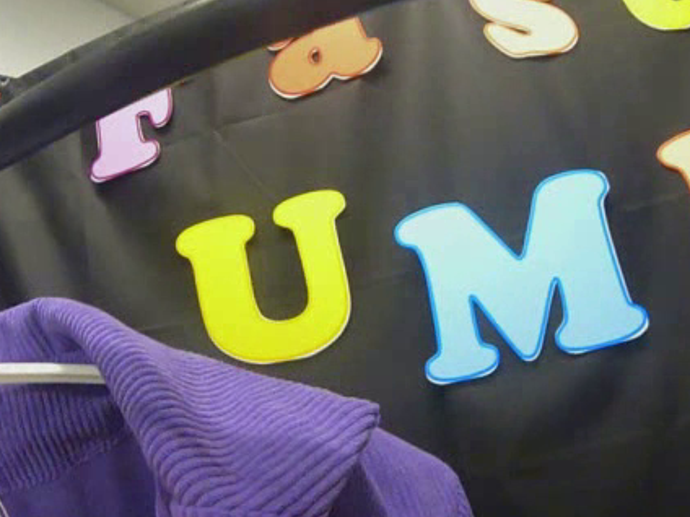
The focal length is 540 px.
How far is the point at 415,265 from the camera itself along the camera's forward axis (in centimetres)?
86.1

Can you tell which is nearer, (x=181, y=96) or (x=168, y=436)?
(x=168, y=436)

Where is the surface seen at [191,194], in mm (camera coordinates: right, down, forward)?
(-304, -148, 999)

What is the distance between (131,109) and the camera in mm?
1056

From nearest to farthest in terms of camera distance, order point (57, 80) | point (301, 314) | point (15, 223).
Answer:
point (57, 80) → point (301, 314) → point (15, 223)

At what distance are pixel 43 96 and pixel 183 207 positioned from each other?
91.5cm

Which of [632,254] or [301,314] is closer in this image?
[632,254]

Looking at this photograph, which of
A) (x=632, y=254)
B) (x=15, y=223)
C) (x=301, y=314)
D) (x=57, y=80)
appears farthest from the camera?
(x=15, y=223)

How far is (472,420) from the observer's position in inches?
30.78

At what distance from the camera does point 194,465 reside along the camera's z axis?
4.50 inches

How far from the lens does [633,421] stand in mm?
712

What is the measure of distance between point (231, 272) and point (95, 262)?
32.3cm

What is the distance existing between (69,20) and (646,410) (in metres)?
2.92

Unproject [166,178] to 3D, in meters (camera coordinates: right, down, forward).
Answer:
(-0.364, -0.192, 1.019)

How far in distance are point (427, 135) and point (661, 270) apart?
480 millimetres

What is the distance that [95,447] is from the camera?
177 millimetres

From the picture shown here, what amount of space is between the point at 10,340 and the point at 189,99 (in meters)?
0.99

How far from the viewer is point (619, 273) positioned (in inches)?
29.85

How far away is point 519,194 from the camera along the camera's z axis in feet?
2.72

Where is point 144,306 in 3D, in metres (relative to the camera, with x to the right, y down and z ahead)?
(-0.394, 0.108, 0.968)

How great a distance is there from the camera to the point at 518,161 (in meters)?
0.84

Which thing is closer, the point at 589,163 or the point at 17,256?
the point at 589,163

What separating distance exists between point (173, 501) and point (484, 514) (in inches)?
31.43
